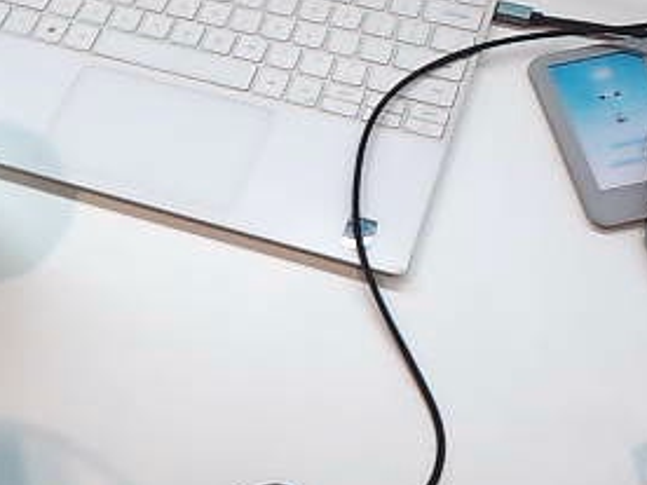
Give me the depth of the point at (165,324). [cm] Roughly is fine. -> 51 cm.
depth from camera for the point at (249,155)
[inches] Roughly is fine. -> 22 in.
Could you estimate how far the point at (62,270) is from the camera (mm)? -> 530 mm.
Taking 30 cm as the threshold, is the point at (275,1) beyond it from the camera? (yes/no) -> Yes.
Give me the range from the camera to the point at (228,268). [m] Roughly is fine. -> 0.53 m.
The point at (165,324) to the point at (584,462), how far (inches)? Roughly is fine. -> 8 in.
